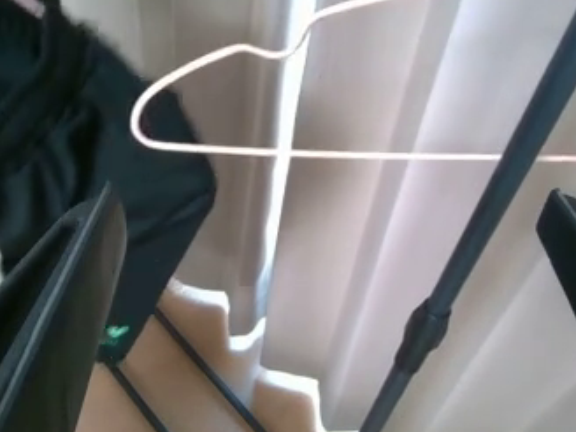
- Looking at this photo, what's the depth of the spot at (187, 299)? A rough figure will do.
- ~1483 millimeters.
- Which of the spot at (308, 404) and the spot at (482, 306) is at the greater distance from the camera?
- The spot at (308, 404).
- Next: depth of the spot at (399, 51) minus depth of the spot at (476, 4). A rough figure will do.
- ~126 millimeters.
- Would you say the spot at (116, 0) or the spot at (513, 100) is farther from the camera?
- The spot at (116, 0).
